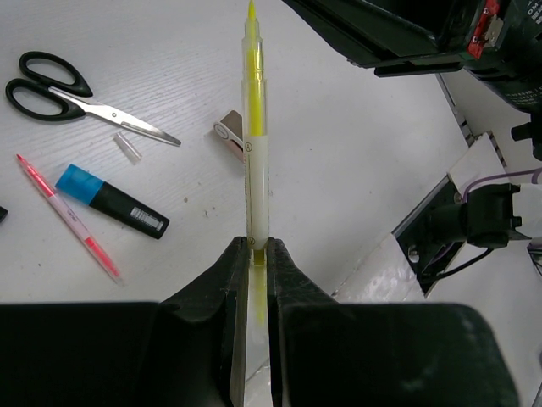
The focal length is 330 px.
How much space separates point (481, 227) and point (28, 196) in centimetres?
54.0

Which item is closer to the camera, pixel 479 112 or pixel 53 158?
pixel 53 158

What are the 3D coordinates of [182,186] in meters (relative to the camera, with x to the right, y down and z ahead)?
(-0.099, -0.023, 0.363)

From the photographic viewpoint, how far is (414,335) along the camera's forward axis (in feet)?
0.105

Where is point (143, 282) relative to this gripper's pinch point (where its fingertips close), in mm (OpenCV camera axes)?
(-124, 58, 179)

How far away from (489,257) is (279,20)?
0.595 meters

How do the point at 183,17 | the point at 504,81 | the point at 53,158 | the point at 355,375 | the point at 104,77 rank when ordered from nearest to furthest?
the point at 355,375, the point at 504,81, the point at 53,158, the point at 104,77, the point at 183,17

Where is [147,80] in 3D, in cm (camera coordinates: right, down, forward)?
(-13.7, -13.9, 35.8)

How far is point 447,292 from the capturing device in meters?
0.577

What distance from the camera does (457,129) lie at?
2.197 feet

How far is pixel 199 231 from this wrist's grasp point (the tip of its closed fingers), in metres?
0.230

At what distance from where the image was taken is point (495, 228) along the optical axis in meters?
0.445

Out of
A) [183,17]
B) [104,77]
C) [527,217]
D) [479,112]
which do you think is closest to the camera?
[104,77]

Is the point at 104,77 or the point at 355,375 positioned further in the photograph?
the point at 104,77

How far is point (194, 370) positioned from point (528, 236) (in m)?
0.500

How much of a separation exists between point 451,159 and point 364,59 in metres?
0.576

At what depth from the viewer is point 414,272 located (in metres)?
0.535

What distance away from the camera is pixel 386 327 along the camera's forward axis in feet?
0.107

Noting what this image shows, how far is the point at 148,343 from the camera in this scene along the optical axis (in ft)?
0.119

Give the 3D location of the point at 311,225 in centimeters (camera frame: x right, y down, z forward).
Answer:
(5.1, 2.4, 44.5)

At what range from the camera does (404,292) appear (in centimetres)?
51.5

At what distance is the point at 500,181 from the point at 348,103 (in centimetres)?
44.6

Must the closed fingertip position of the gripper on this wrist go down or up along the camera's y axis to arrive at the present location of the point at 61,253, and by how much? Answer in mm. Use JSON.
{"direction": "down", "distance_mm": 24}

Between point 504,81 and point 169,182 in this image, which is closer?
point 504,81

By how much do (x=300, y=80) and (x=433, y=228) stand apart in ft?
1.063

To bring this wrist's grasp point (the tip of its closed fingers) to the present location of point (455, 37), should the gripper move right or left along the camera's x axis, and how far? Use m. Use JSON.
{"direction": "right", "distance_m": 0.074}

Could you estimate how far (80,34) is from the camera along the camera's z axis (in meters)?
0.330
